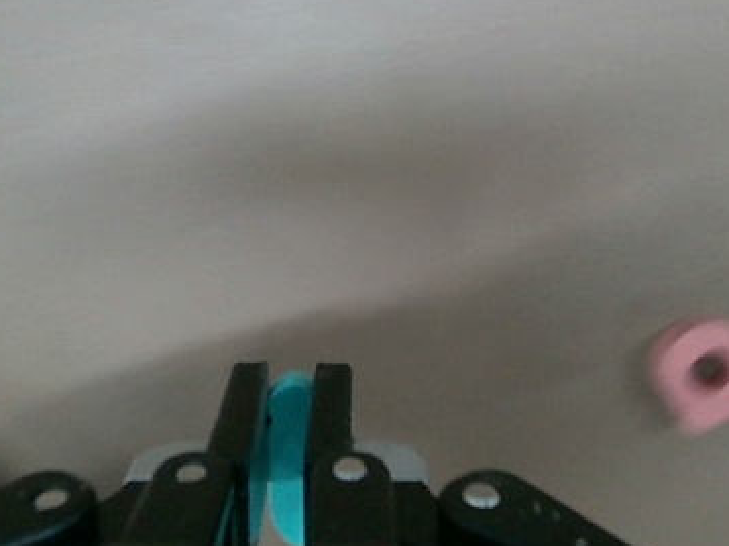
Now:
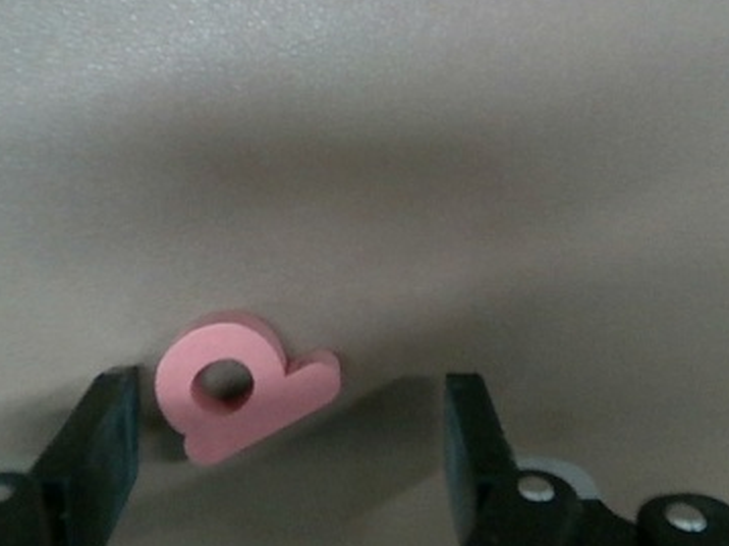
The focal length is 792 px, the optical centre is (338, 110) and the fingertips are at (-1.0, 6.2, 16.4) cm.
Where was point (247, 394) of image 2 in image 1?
[722, 379]
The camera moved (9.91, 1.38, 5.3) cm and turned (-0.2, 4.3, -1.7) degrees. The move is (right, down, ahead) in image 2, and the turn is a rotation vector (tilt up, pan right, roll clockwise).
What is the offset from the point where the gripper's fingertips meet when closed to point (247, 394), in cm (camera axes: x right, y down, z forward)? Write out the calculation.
In image 1: (722, 379)
Lens distortion: small
With the camera's turn undone = (722, 379) rotated by (0.2, -4.3, 1.7) degrees = (643, 377)
Shift in x = 643 - 247 = 396 px
Pixels from centre = 643 - 338 = 305 px
Depth = (focal length * move right - pixels from centre * move ahead) / shift = (792 * 9.91 - 305 * 5.3) / 396 = (7848.72 - 1616.5) / 396 = 6232.22 / 396 = 15.7 cm
Right of the camera = (x - centre x) * depth / focal length = (247 - 338) * 15.7 / 792 = -1.8 cm
Down from the camera = (y - centre y) * depth / focal length = (394 - 110) * 15.7 / 792 = 5.6 cm
From the fingertips = (right, down, depth) - fingertips = (-1.8, 5.6, 15.7) - (-1.0, 6.2, 16.4) = (-0.8, -0.6, -0.7) cm
Between the fingers? yes
